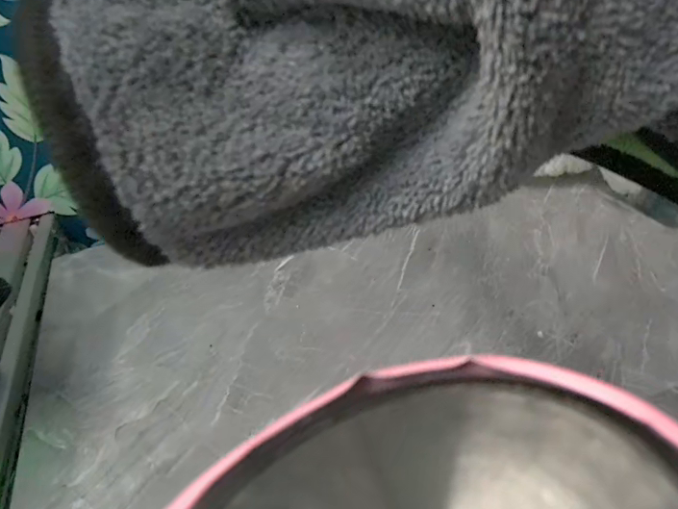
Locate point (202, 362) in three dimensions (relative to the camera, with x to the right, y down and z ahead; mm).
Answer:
(-84, 67, 469)

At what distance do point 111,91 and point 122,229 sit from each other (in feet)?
0.07

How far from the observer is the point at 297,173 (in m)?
0.12

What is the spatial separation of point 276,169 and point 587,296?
379 millimetres

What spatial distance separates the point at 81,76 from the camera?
0.11 meters

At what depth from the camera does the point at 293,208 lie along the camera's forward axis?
0.12 m

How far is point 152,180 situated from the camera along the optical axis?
0.382 ft

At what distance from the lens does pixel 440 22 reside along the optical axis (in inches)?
3.85

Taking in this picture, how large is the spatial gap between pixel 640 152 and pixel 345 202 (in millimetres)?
60

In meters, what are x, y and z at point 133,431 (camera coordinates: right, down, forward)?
(-0.115, 0.098, 0.427)

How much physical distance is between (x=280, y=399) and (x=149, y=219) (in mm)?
314

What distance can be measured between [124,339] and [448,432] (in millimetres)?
469

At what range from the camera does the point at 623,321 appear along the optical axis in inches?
16.05

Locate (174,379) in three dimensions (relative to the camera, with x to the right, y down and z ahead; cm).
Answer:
(-10.0, 7.6, 46.2)

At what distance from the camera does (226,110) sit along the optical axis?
0.374 feet

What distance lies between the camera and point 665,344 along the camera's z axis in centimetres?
38.0

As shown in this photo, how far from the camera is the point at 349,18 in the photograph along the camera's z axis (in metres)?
0.10

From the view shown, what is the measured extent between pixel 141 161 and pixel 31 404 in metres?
0.40
